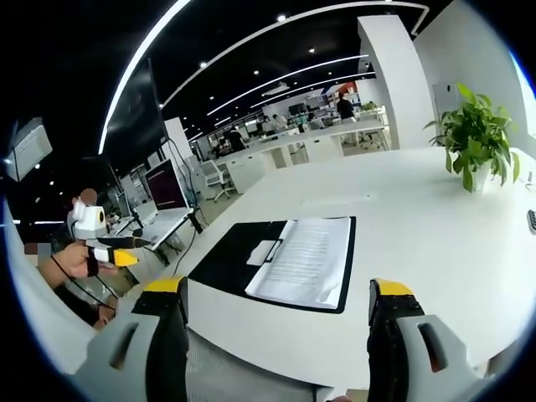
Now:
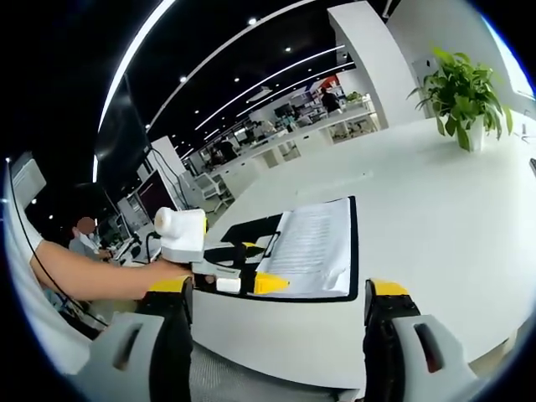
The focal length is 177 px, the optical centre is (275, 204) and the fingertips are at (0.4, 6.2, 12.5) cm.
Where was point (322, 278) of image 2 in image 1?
[316, 291]
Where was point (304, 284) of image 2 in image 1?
[300, 293]
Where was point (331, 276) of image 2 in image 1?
[324, 290]
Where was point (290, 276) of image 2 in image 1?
[287, 284]
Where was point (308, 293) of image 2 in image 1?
[303, 302]
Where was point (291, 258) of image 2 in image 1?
[290, 267]
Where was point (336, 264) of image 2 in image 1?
[330, 279]
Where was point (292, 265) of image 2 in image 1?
[291, 274]
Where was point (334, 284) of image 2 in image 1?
[326, 297]
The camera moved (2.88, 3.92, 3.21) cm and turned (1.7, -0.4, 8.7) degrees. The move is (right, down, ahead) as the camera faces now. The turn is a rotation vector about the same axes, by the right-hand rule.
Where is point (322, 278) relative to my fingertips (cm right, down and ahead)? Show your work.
Same point in image 1: (316, 291)
Lens distortion: too large to triangulate
Depth by eye: about 28.4 cm
Right of the camera: about 8.3 cm
Down from the camera: about 12.9 cm
Offset = (right, down, depth) - fingertips = (8.3, 12.9, 28.4) - (0.4, 6.2, 12.5) = (7.9, 6.7, 15.9) cm
Between the fingers? no
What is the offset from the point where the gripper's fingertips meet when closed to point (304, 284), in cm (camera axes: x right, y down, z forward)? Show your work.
Same point in image 1: (300, 293)
Lens distortion: too large to triangulate
Depth by eye: about 29.3 cm
Right of the camera: about 5.2 cm
Down from the camera: about 14.3 cm
Offset = (right, down, depth) - fingertips = (5.2, 14.3, 29.3) - (0.4, 6.2, 12.5) = (4.8, 8.1, 16.8) cm
Between the fingers? no
